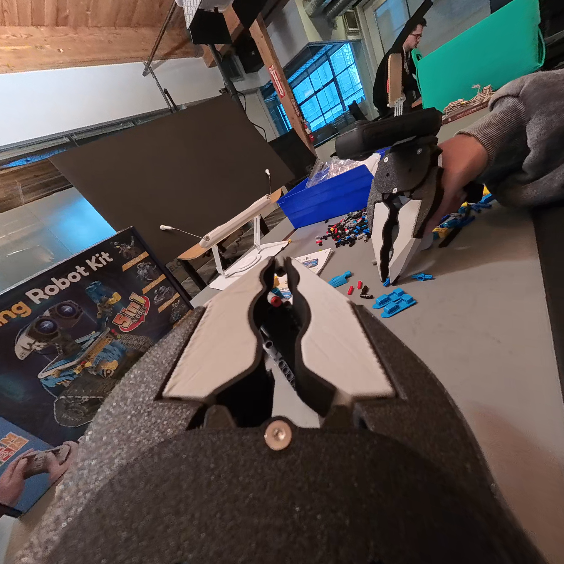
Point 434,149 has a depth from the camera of 0.244 meters.
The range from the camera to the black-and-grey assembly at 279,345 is 0.200 meters.
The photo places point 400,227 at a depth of 0.278 meters.
